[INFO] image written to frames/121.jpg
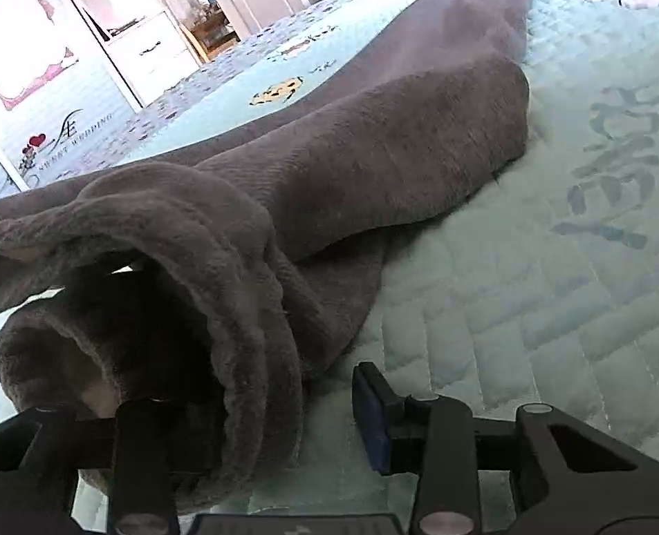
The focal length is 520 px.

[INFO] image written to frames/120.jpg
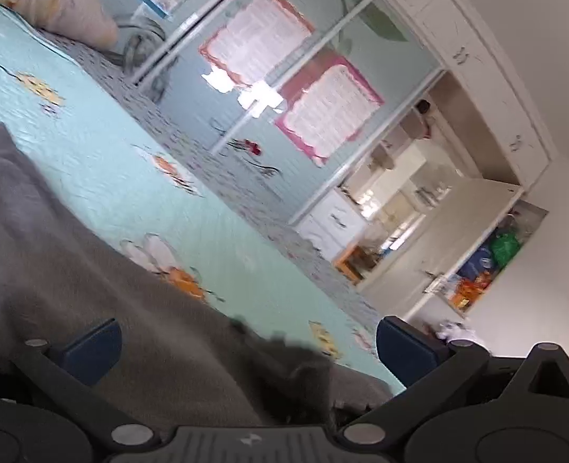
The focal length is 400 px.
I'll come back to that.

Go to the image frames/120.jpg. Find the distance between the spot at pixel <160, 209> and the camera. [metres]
Roughly 0.484 metres.

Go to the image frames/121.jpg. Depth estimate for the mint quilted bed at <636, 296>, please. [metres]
Roughly 0.134 metres.

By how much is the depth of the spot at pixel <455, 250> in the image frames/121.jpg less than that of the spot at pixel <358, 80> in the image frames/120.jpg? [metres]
2.228 metres.

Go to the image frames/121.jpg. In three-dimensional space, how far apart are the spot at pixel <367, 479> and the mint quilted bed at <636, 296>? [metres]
Roughly 0.094 metres.

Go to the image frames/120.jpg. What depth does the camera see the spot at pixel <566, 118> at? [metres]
Roughly 2.432 metres.

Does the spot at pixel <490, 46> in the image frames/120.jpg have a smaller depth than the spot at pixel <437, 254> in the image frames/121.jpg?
No.

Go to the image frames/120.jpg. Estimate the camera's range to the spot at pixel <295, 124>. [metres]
Roughly 2.444 metres.

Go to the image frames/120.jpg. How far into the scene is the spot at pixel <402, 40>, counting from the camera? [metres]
Roughly 2.382 metres.

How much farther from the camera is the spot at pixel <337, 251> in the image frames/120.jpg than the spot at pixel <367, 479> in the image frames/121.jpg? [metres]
2.605 metres.

